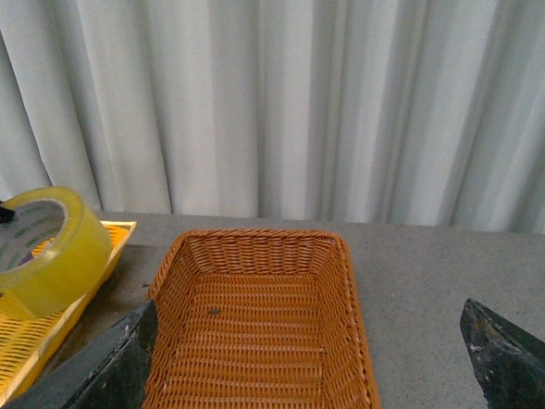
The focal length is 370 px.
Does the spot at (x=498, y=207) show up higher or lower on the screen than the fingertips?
higher
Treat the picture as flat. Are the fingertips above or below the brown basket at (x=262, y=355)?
above
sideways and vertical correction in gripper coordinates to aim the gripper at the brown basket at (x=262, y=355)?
left 1.9 cm and down 26.3 cm
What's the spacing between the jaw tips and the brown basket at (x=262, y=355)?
around 33.6 cm
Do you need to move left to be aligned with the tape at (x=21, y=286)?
yes
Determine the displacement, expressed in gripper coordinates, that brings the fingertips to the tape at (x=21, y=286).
left 21.1 cm, down 12.1 cm and forward 15.5 cm
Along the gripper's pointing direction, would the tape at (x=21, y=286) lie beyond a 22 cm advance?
no
